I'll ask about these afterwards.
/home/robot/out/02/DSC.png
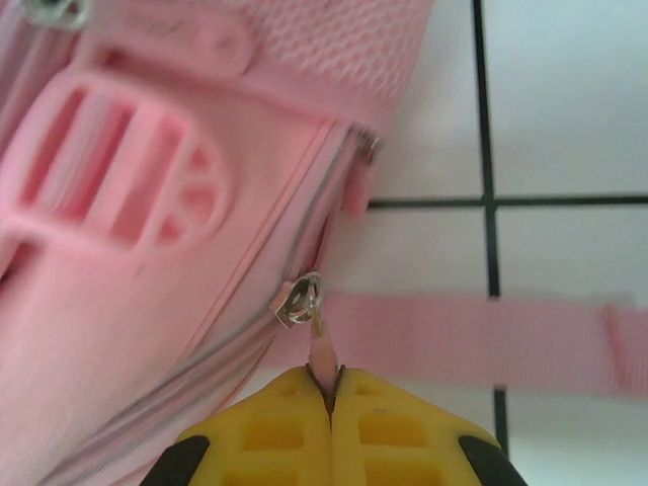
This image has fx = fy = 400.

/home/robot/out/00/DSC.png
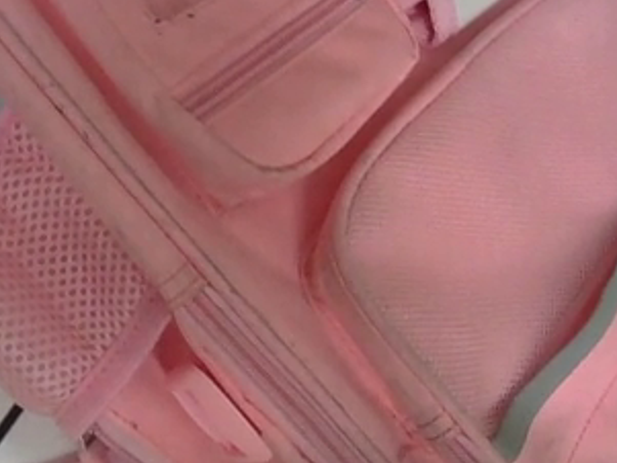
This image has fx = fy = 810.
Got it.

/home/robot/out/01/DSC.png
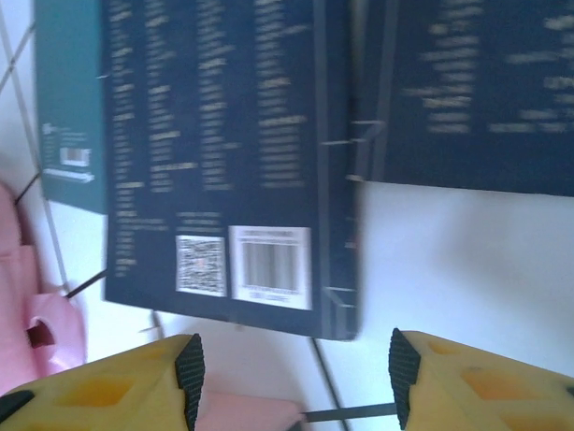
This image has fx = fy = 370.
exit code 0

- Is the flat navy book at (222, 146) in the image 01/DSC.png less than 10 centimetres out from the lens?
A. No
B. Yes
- A. No
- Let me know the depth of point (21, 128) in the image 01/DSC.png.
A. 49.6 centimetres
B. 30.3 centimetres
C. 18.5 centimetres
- B. 30.3 centimetres
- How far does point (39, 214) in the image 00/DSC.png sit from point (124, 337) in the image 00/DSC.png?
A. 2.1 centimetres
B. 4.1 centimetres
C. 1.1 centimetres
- B. 4.1 centimetres
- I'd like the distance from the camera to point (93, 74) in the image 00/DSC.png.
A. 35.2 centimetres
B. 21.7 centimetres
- B. 21.7 centimetres
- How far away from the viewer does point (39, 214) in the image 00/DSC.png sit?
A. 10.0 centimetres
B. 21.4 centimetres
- B. 21.4 centimetres
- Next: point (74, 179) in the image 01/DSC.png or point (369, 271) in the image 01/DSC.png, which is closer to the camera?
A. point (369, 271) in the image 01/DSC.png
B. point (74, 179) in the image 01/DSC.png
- A. point (369, 271) in the image 01/DSC.png
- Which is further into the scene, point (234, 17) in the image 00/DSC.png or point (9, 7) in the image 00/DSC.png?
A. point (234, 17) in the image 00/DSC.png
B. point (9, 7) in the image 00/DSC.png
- A. point (234, 17) in the image 00/DSC.png
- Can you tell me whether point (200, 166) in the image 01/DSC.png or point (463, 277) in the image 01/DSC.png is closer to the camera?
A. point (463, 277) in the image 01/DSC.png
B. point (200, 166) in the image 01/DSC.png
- A. point (463, 277) in the image 01/DSC.png
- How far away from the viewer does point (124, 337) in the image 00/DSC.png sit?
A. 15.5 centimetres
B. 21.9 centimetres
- B. 21.9 centimetres
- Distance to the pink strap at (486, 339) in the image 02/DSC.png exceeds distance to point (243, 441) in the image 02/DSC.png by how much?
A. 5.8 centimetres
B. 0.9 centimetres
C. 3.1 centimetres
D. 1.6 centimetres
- A. 5.8 centimetres
